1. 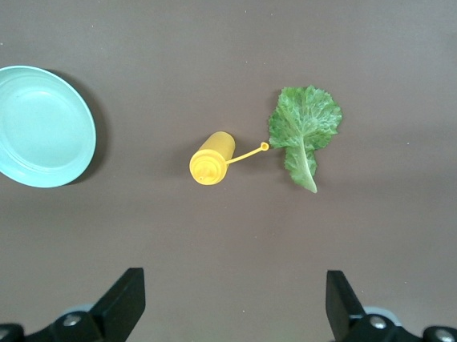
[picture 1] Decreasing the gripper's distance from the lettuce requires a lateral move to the right.
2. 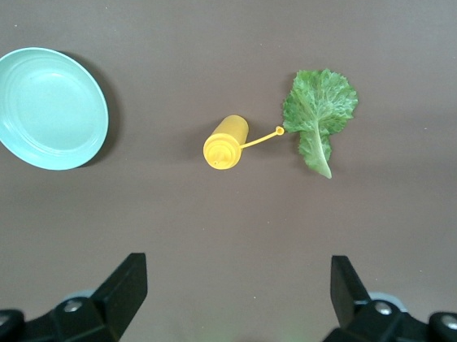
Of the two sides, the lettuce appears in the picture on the right.
